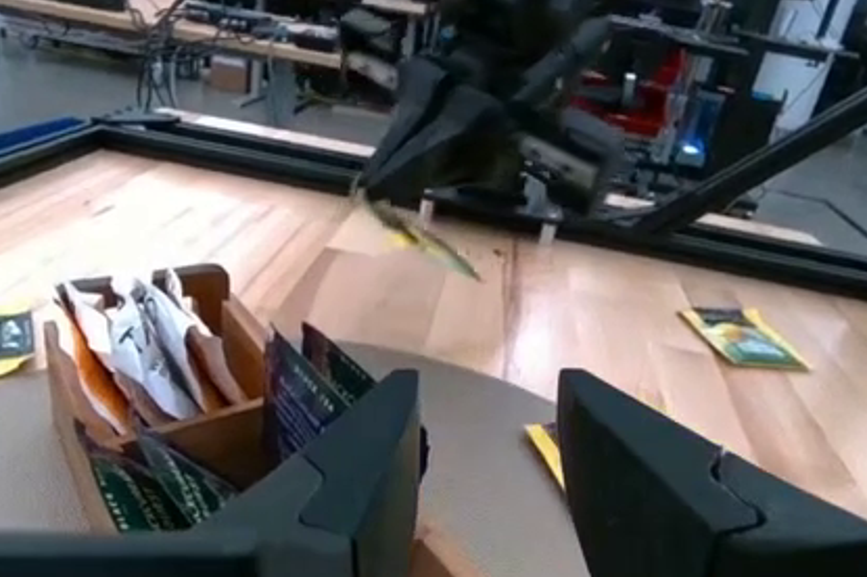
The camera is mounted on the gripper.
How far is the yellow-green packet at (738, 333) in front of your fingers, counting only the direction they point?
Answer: 0.337 metres
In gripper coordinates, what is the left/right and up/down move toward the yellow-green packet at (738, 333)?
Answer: 0.205 metres right and 0.137 metres down
